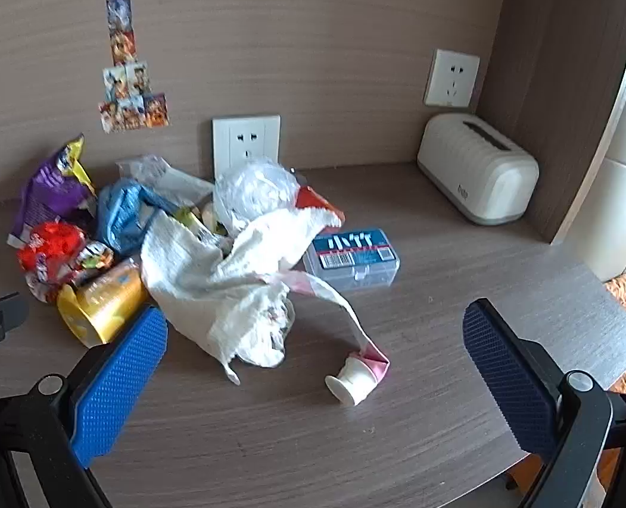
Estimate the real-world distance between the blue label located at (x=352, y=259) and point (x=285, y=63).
About 0.243 m.

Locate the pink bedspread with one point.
No pink bedspread in view, so I can't say.

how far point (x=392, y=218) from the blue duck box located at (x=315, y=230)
There isn't a blue duck box in this view.

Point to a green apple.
No green apple in view, so I can't say.

